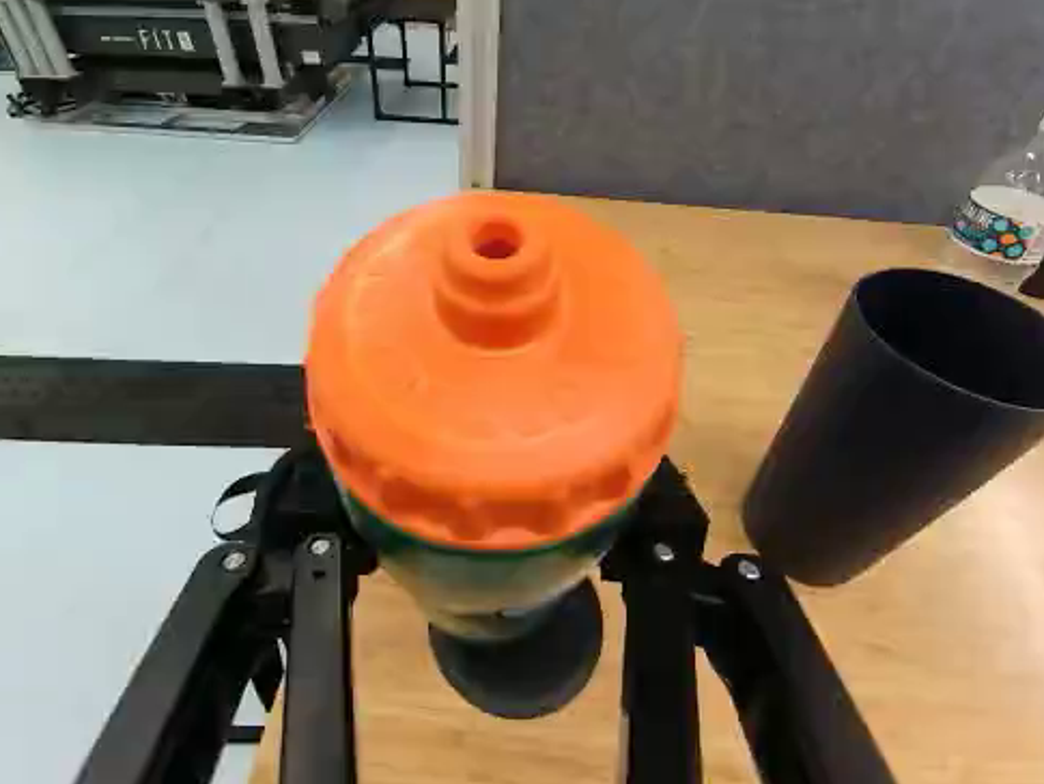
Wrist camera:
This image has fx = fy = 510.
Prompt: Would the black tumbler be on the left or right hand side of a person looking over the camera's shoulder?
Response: Right.

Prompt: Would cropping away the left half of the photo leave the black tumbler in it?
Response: Yes.

